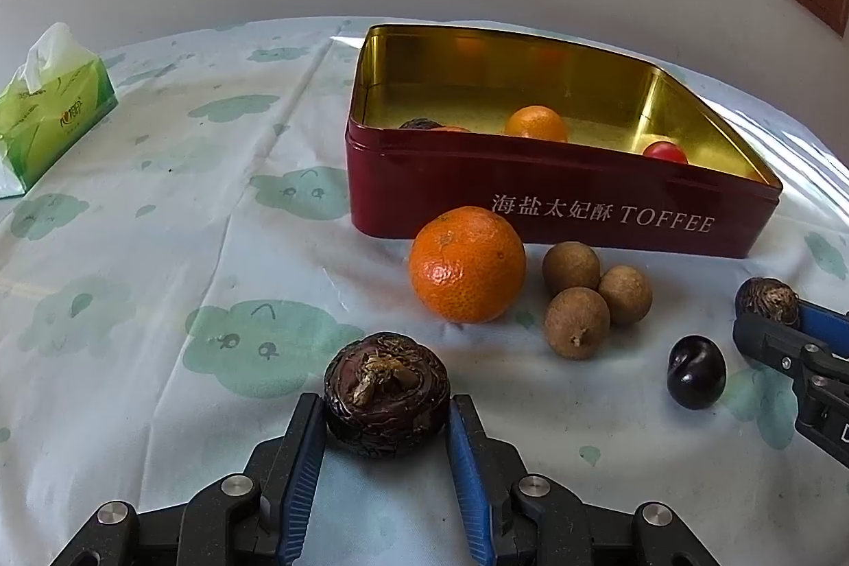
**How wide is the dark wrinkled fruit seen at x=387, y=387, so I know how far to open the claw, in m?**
about 0.04 m

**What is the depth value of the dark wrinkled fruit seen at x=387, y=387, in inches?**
about 4 in

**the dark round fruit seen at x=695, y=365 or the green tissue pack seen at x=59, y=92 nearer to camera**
the dark round fruit

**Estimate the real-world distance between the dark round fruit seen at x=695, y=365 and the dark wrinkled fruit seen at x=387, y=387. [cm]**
about 11 cm

